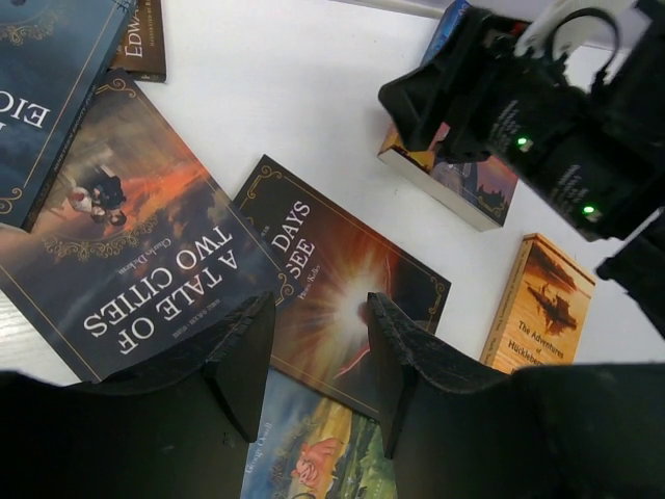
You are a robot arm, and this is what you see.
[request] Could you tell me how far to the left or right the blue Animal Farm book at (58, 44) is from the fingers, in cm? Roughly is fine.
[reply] 17 to the left
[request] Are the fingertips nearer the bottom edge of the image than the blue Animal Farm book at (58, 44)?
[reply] Yes
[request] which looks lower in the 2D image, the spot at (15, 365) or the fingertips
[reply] The spot at (15, 365)
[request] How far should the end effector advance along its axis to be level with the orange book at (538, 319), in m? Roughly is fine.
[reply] 0.14
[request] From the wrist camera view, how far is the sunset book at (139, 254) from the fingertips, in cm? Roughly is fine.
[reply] 17
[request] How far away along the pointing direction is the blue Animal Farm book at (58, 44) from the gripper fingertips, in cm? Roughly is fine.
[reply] 19
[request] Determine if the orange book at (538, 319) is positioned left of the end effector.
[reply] No
